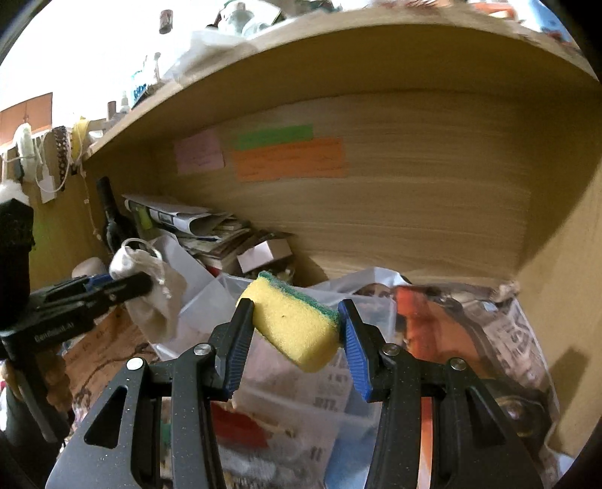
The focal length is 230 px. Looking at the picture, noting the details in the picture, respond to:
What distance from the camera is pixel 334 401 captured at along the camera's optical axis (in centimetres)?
21.6

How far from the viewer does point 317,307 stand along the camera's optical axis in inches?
4.28

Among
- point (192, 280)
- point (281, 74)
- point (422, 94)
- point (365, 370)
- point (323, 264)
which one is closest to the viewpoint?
point (365, 370)

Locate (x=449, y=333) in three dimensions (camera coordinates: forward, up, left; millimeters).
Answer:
(265, -121, -223)

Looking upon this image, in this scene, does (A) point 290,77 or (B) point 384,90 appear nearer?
(A) point 290,77

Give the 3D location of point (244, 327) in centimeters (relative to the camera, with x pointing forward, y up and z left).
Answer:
(9.6, -3.5, 2.2)

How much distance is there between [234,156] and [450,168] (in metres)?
0.37

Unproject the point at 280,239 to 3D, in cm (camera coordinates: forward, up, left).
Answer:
(42.1, 1.7, 2.7)

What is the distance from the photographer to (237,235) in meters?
0.41

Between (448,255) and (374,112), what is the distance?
24.9cm

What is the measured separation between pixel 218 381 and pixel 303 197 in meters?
0.35

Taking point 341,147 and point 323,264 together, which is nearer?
point 341,147

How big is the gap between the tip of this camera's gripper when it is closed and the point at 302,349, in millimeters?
34

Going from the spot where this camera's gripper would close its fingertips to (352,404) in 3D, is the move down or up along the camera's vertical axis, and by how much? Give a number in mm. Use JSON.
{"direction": "down", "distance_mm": 135}

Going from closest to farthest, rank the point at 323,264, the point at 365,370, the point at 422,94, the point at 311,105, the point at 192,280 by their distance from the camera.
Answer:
the point at 365,370 < the point at 422,94 < the point at 311,105 < the point at 192,280 < the point at 323,264

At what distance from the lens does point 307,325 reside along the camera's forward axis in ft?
0.33

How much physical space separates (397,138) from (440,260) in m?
0.20

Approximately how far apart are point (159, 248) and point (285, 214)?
24.0 cm

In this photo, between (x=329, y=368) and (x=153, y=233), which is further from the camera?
(x=153, y=233)

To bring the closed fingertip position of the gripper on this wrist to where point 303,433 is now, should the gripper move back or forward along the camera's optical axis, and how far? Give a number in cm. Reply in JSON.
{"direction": "forward", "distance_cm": 5.4}

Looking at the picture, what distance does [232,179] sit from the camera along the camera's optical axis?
431 mm

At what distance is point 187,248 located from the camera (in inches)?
14.74

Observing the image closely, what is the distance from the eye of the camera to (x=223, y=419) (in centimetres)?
18.2

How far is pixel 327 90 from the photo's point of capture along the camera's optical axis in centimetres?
25.1

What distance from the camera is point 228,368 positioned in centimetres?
6.8

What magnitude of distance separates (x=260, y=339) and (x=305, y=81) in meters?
0.34

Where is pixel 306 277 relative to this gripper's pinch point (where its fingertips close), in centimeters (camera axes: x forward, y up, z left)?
(32.6, -2.0, -2.1)
